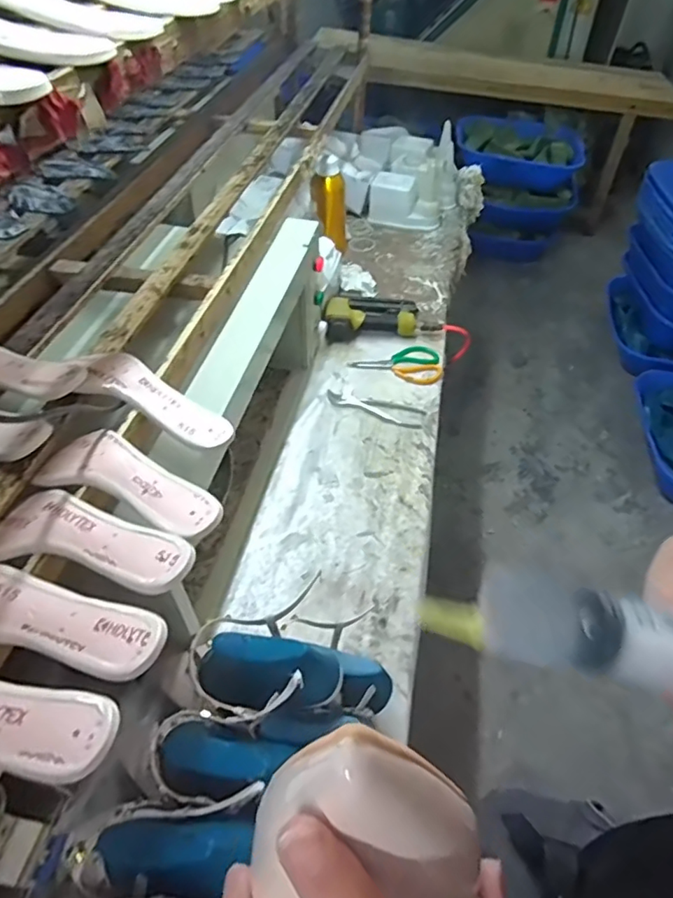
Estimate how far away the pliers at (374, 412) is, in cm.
107.2
